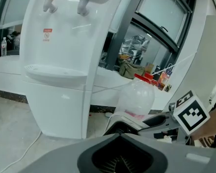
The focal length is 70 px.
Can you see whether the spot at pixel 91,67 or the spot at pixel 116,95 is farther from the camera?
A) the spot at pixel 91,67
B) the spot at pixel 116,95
B
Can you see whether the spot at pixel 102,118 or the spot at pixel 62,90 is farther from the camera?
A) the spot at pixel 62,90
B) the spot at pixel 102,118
B
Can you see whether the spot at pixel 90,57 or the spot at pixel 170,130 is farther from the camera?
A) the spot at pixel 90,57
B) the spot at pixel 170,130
A
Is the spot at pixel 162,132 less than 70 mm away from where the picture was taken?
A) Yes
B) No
B
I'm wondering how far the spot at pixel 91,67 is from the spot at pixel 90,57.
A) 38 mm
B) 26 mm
A
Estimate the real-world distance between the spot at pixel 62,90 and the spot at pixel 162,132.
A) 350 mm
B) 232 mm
A
